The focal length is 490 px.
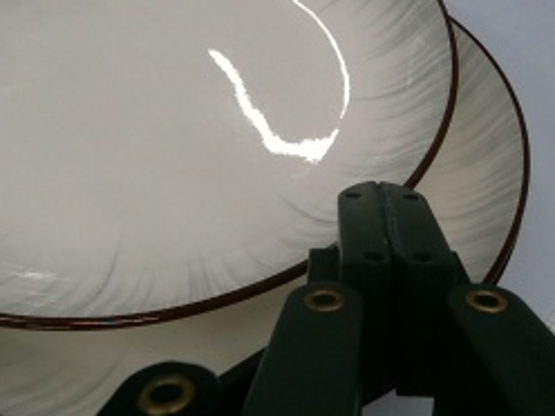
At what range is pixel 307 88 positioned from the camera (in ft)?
0.616

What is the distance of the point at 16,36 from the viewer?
0.700ft

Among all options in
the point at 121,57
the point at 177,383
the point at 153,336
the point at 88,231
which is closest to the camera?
the point at 177,383

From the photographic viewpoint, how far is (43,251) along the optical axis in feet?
0.488

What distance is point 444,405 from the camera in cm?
7.1

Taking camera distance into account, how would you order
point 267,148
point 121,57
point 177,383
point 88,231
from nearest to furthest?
point 177,383 → point 88,231 → point 267,148 → point 121,57

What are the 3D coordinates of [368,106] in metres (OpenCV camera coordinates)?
(0.034, -0.037, 0.175)

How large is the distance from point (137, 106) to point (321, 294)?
0.467ft

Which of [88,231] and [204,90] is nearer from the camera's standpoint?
[88,231]

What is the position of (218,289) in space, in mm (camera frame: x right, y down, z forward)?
(-15, 22, 134)

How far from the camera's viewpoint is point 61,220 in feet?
0.521

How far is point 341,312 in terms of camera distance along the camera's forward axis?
68 mm

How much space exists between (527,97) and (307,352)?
179 mm

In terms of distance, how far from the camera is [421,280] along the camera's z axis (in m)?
0.074

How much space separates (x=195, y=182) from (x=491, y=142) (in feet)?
0.314

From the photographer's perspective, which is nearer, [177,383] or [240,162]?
[177,383]

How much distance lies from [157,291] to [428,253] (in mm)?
83

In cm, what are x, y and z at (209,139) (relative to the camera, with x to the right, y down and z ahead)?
(-2.4, -2.5, 17.9)

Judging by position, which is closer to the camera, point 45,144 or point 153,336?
point 153,336

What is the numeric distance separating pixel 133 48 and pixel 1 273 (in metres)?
0.110

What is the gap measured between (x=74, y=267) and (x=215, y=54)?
4.08 inches

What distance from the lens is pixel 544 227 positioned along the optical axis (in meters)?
0.153

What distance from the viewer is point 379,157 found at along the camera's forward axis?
16.2 cm
